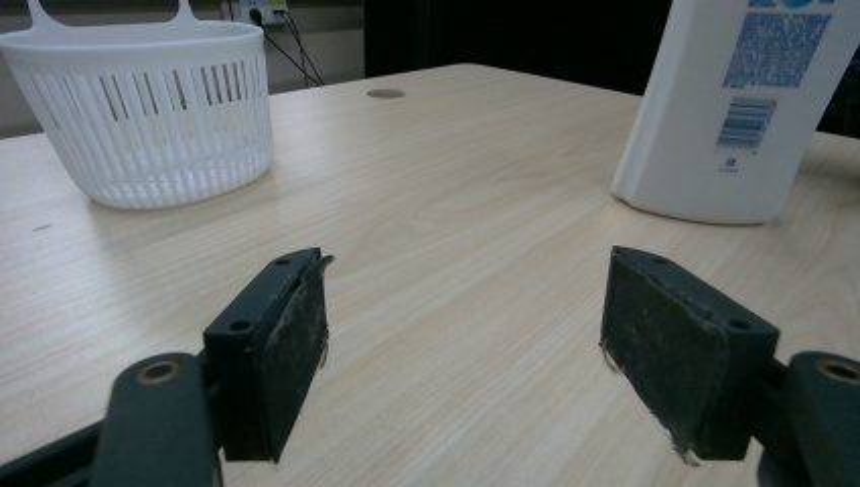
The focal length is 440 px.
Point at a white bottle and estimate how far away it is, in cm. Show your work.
Position in the image: (741, 104)
Edges: (652, 71), (813, 126)
Size in the image = sqrt((813 - 652)^2 + (126 - 71)^2) = 170 px
Real size ≈ 9.8 cm
Distance = focal length * real size / size in the image = 440 * 9.8 / 170 = 25.4 cm
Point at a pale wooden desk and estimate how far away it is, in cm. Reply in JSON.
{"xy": [457, 203], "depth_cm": 30.3}
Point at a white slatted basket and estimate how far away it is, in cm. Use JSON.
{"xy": [153, 112], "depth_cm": 24.4}
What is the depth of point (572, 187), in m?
0.339
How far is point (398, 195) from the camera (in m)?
0.311
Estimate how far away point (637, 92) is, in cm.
116.4
